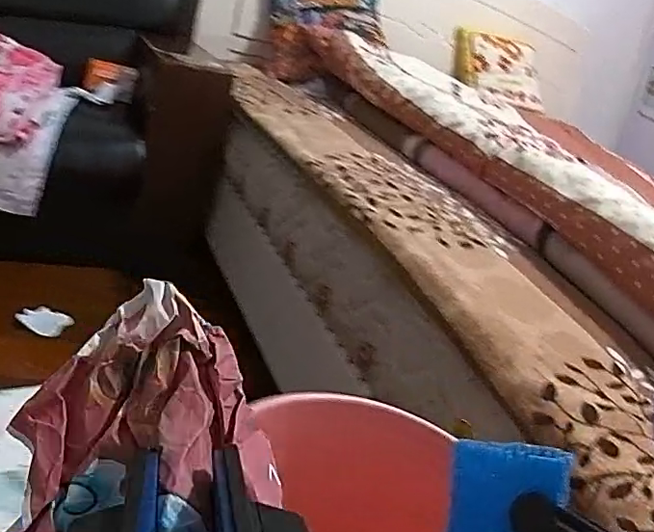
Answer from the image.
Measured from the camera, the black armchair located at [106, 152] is 1.25 m away.
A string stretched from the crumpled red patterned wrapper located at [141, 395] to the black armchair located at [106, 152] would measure 1.25 m.
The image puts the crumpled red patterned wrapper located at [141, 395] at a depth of 0.12 m.
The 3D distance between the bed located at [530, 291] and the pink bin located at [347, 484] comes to 0.45 m.
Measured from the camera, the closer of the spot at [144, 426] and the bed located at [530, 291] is the spot at [144, 426].
